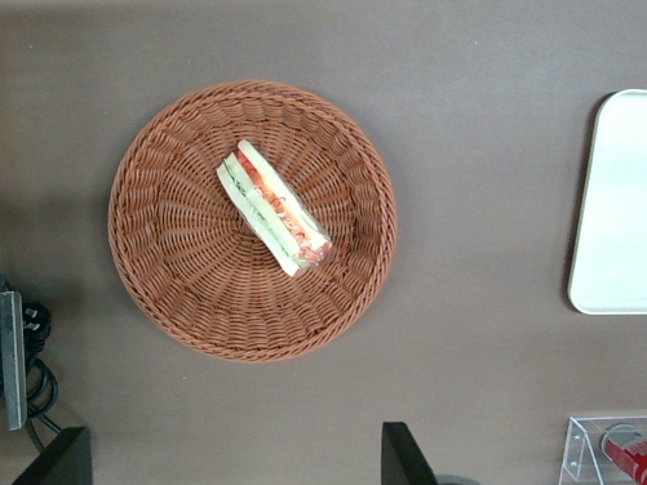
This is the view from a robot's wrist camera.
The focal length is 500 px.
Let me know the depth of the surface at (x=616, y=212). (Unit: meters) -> Roughly 0.604 m.
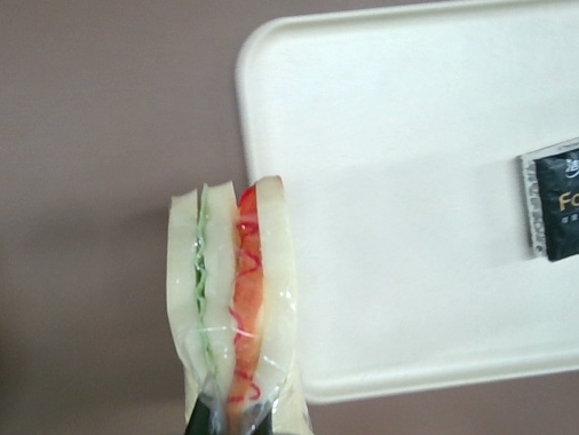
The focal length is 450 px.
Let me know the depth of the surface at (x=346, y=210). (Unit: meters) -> Roughly 0.311 m.
